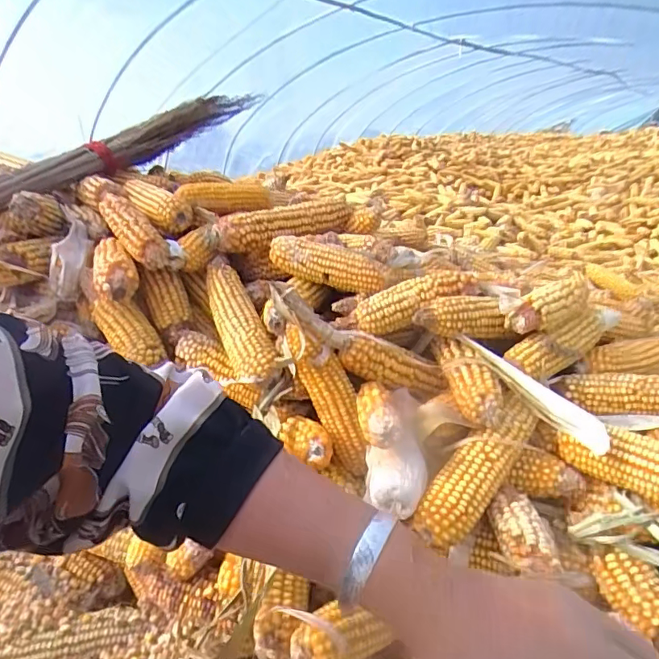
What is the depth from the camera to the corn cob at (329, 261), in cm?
57.9
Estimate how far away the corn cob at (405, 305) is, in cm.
53.4
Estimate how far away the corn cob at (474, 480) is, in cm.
44.0
